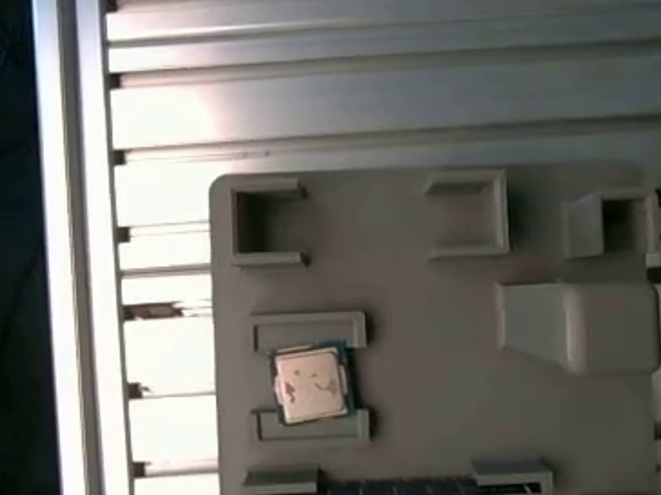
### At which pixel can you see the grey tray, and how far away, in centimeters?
398,272, 36.0 centimeters

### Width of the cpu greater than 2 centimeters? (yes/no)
Yes.

